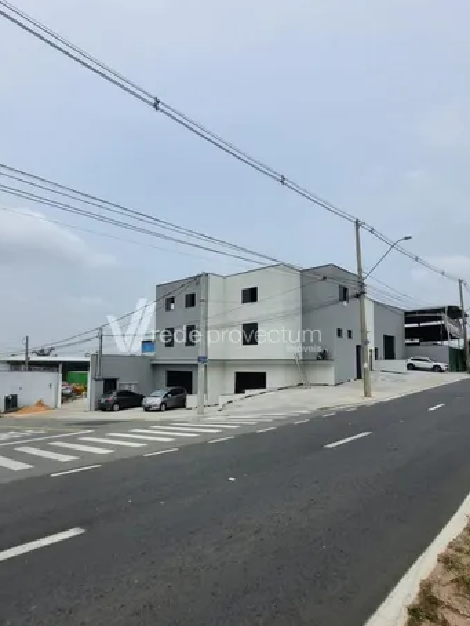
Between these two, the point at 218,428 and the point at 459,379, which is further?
the point at 459,379

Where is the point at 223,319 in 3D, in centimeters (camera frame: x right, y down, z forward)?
(-104, 72, 3943)

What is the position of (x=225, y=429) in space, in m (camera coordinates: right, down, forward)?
(-0.37, 4.33, 15.82)

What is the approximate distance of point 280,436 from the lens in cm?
1299

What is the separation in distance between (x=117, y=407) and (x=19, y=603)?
31.4m

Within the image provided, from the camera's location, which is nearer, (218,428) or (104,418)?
(218,428)

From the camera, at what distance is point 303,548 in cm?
486

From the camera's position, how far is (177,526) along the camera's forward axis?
553 centimetres

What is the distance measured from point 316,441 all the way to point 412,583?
776cm

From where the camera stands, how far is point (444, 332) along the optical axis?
55.5 m

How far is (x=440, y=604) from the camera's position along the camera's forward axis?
12.0 feet

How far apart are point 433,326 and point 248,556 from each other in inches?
2312

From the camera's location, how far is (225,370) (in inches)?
1545

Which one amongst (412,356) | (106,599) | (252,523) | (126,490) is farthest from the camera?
(412,356)

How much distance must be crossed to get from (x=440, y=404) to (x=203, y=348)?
499 inches

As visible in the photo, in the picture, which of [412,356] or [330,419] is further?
[412,356]

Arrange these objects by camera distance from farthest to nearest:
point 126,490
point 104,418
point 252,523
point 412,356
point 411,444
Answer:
point 412,356 → point 104,418 → point 411,444 → point 126,490 → point 252,523

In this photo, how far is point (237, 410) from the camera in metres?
26.0

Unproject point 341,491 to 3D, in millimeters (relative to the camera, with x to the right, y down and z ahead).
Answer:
(1701, 2901, 6984)

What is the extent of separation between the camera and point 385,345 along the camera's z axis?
153ft

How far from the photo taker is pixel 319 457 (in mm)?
9658

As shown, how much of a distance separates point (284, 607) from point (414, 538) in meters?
2.28

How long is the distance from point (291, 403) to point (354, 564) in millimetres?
22024
